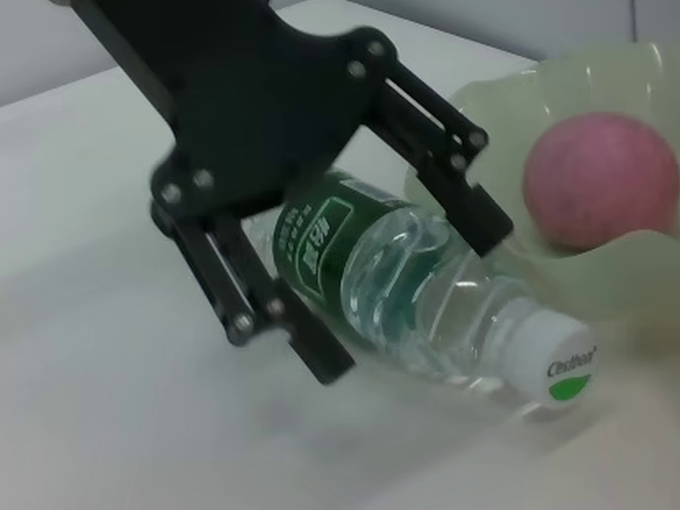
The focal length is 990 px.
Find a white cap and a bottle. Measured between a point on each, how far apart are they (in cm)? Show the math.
White cap: pixel (549, 358), depth ≈ 33.8 cm
Bottle: pixel (371, 256), depth ≈ 39.3 cm
Gap in the image plane ≈ 6.4 cm
Depth gap = 39.3 - 33.8 = 5.5 cm
Total distance = √(gap in the image plane² + depth gap²) = √(6.4² + 5.5²) = 8.4 cm
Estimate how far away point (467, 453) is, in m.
0.364
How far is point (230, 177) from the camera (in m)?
0.288
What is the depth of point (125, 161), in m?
0.672
